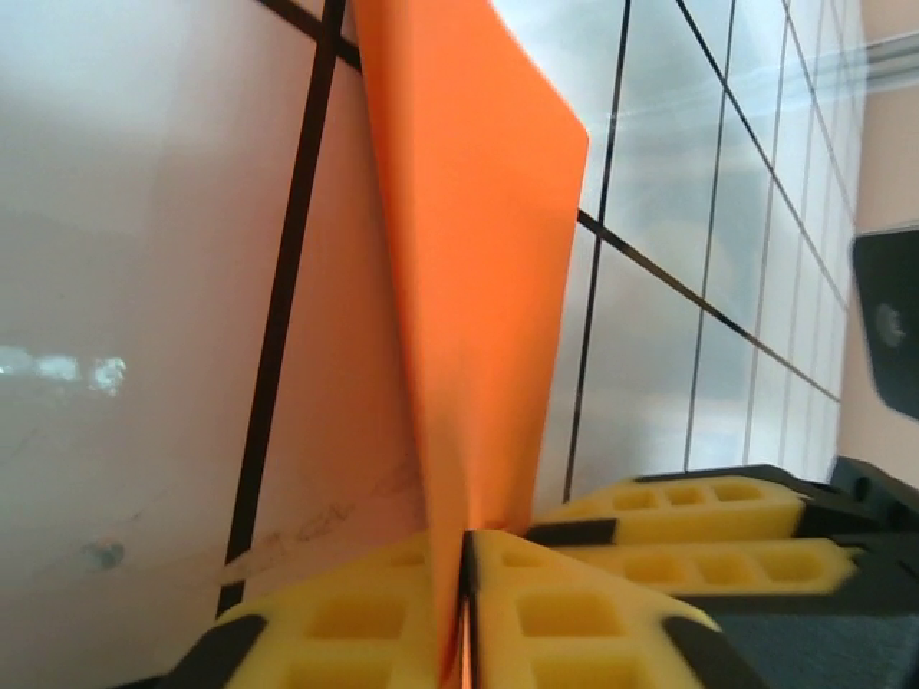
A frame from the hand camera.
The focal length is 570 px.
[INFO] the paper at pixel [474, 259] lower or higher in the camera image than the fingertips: Higher.
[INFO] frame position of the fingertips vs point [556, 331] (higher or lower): Lower.
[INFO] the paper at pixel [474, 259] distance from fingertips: 0.060 m.
